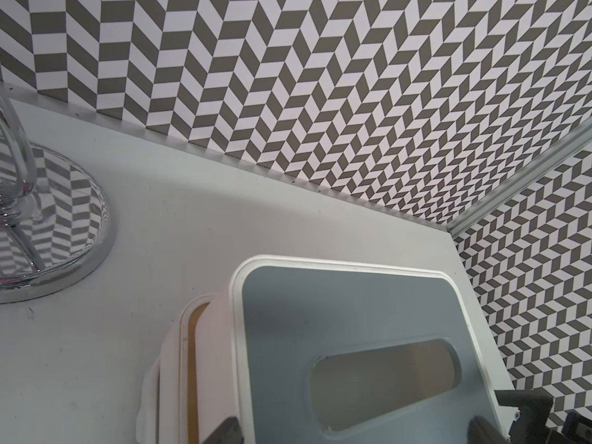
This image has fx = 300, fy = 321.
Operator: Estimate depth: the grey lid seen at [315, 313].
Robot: Approximately 6.2 inches.
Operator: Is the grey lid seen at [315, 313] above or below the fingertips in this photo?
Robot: In the photo, the grey lid seen at [315, 313] is above the fingertips.
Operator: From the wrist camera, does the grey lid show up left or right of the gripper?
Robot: The grey lid? left.
